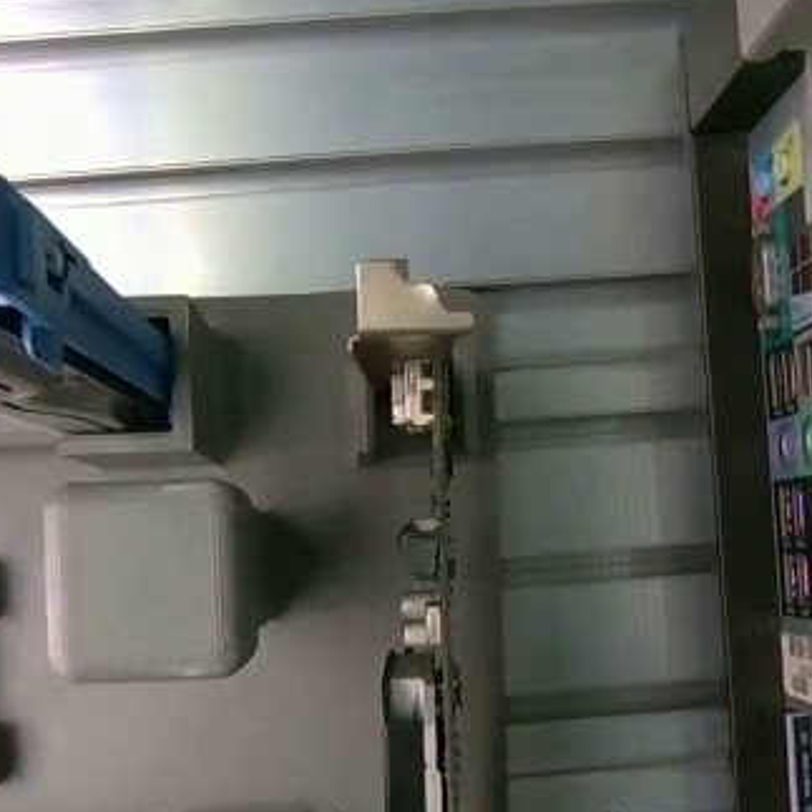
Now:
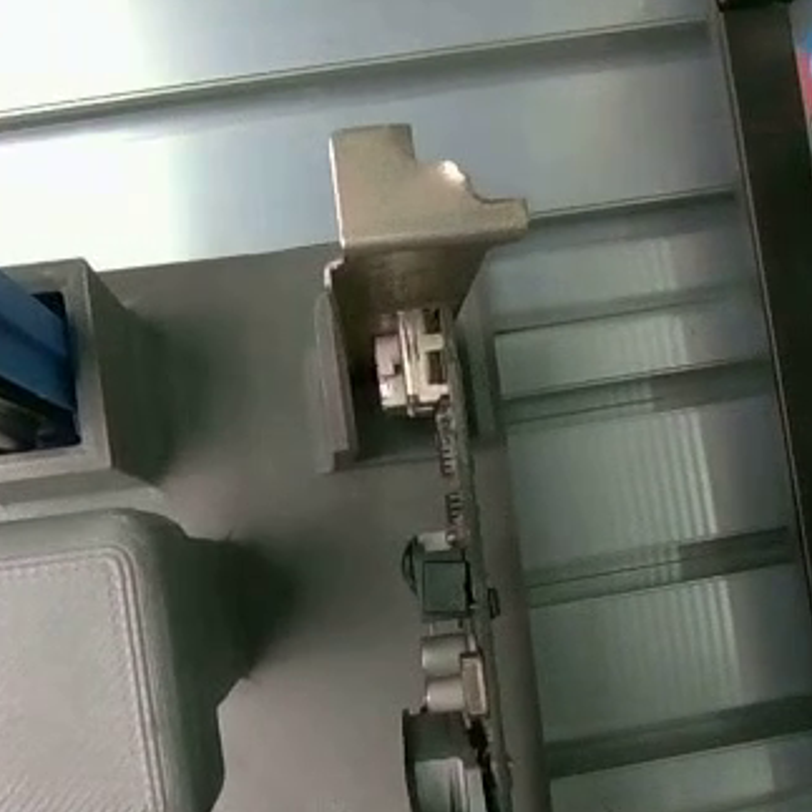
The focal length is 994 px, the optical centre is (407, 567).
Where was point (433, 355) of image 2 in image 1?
[426, 393]
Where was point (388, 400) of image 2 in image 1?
[396, 419]
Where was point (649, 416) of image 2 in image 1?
[613, 444]
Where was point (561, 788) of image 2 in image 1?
[517, 732]
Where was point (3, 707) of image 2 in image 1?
[141, 581]
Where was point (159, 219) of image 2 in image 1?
[240, 253]
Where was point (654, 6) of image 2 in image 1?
[645, 123]
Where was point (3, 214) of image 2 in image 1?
[124, 246]
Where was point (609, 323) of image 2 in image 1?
[587, 369]
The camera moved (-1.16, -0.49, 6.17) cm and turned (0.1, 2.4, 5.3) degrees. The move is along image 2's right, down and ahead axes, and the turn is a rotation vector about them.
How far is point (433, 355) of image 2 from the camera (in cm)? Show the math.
In image 1: (426, 393)
Lens distortion: small
Without the rotation = (426, 393) rotated by (-0.1, -2.4, -5.3) degrees = (368, 396)
Parallax in x = 368 - 433 = -65 px
Pixels from centre = 368 - 407 = -39 px
Depth = (focal length * move right - pixels from centre * move ahead) / parallax = (994 * (-1.16) - (-39) * 6.17) / (-65) = (-1153.04 - (-240.63)) / (-65) = -912.41 / (-65) = 14.0 cm
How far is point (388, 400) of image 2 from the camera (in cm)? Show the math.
In image 1: (396, 419)
Lens distortion: small
Without the rotation = (396, 419) rotated by (-0.1, -2.4, -5.3) degrees = (341, 424)
Parallax in x = 341 - 388 = -47 px
Pixels from centre = 341 - 407 = -66 px
Depth = (focal length * move right - pixels from centre * move ahead) / parallax = (994 * (-1.16) - (-66) * 6.17) / (-47) = (-1153.04 - (-407.22)) / (-47) = -745.82 / (-47) = 15.9 cm
